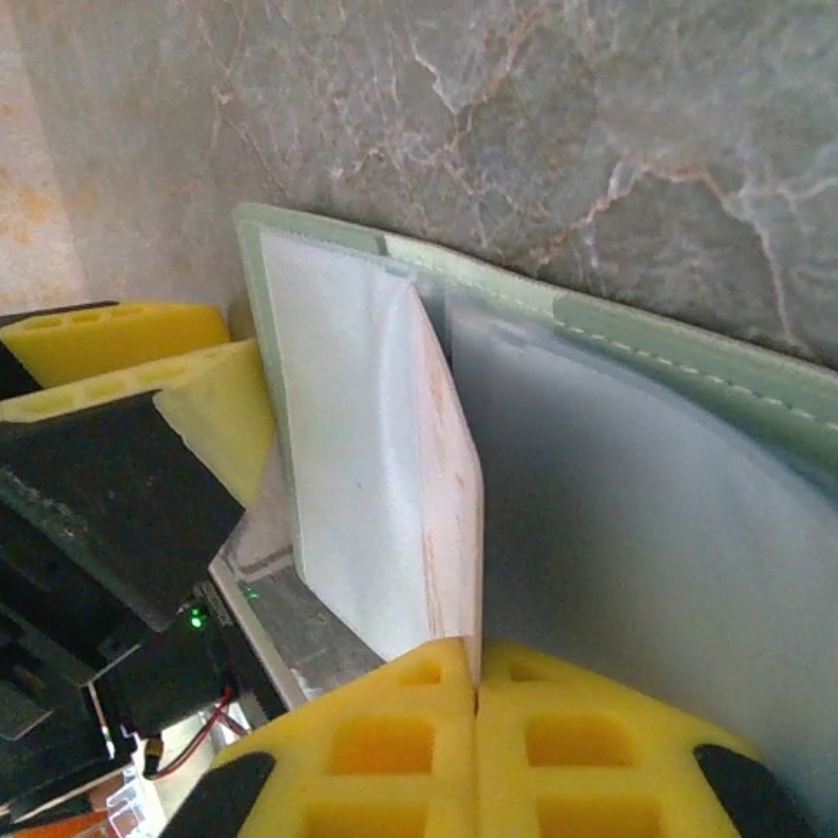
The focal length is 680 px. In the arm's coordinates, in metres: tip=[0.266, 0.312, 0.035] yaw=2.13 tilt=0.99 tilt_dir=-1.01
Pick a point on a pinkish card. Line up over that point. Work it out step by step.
Pinkish card: at (449, 507)
Going straight down, the gripper lands at: (554, 632)
Offset right in the image: about -0.015 m
Offset up in the image: about 0.017 m
Image right, in the arm's axes = (cos(yaw), sin(yaw)) = (cos(2.13), sin(2.13)) = (-0.531, 0.848)
Image up, in the arm's axes = (-sin(yaw), cos(yaw)) = (-0.848, -0.531)
Move = offset right * image right + offset up * image up = -0.015 * (-0.531, 0.848) + 0.017 * (-0.848, -0.531) = (-0.006, -0.022) m
New position = tip + move = (0.266, 0.312) + (-0.006, -0.022) = (0.260, 0.290) m
Distance to move = sqrt((-0.006)^2 + (-0.022)^2) = 0.023 m
Lined up before moving (within 0.02 m)? 0.023 >= 0.02, so no
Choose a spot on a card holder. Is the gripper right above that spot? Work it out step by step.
Card holder: at (732, 411)
Going straight down, the gripper lands at: (554, 632)
Offset right in the image: about 0.020 m
Offset up in the image: about 0.043 m
Image right, in the arm's axes = (cos(yaw), sin(yaw)) = (cos(2.13), sin(2.13)) = (-0.531, 0.848)
Image up, in the arm's axes = (-sin(yaw), cos(yaw)) = (-0.848, -0.531)
Move = offset right * image right + offset up * image up = 0.020 * (-0.531, 0.848) + 0.043 * (-0.848, -0.531) = (-0.047, -0.006) m
New position = tip + move = (0.266, 0.312) + (-0.047, -0.006) = (0.219, 0.306) m
Distance to move = sqrt((-0.047)^2 + (-0.006)^2) = 0.047 m
Lined up (within 0.02 m)? 0.047 >= 0.02, so no
